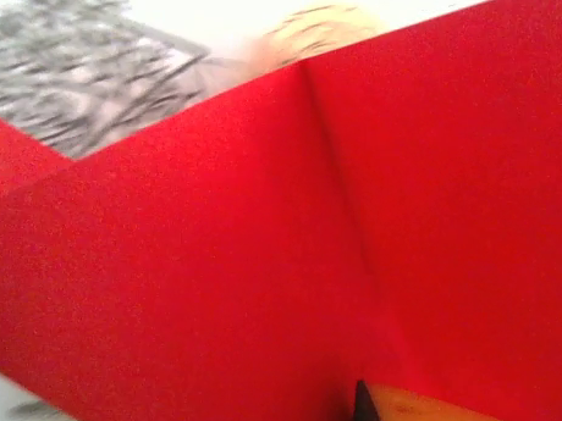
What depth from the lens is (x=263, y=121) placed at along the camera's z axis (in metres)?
0.077

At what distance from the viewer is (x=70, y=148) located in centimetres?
7.4

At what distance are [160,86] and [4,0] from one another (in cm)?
2.4

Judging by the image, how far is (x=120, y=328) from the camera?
0.049m

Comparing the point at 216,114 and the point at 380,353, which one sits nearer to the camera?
the point at 216,114

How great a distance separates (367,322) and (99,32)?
6.9cm

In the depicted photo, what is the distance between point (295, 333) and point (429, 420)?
25 millimetres

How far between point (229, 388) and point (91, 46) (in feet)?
0.178

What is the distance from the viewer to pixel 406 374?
99 millimetres

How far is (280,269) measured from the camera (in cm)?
7.4

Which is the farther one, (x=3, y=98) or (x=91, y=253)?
(x=3, y=98)

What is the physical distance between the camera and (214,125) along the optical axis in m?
0.068

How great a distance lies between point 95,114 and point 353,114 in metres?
0.041

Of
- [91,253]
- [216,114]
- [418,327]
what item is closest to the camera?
[91,253]

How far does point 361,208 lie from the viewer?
9.0cm

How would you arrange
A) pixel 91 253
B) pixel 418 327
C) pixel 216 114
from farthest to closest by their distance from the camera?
pixel 418 327 → pixel 216 114 → pixel 91 253

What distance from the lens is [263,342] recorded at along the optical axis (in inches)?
2.68

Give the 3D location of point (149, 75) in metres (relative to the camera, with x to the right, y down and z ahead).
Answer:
(-0.021, -0.022, 0.079)

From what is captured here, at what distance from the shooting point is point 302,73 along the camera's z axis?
0.086 meters

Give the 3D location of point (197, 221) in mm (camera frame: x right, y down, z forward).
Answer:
(-11, 1, 61)

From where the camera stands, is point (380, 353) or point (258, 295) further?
point (380, 353)

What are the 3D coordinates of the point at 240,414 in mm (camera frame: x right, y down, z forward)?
(-5, 27, 61)

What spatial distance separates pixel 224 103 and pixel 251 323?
32mm
